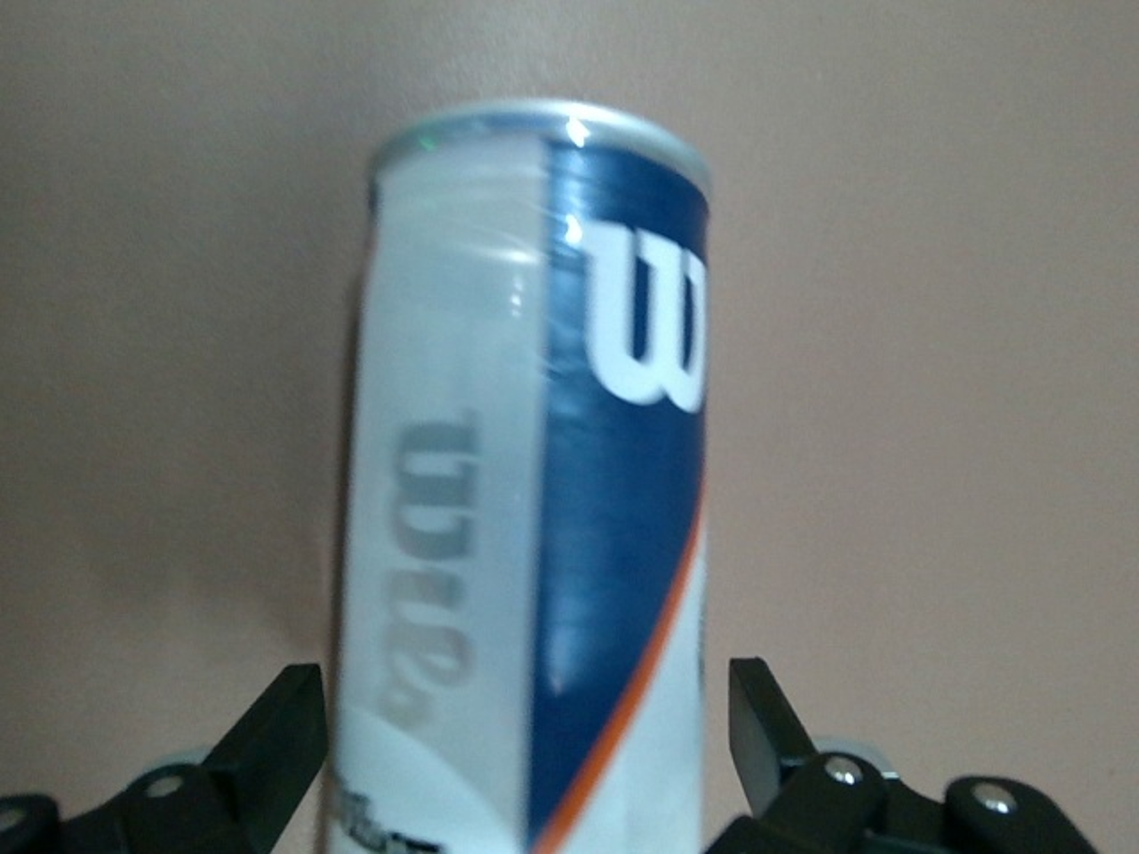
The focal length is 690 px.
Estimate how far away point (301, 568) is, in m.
0.17
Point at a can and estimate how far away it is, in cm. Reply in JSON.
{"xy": [520, 694], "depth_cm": 10.9}
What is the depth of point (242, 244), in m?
0.17
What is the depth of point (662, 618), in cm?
11.7
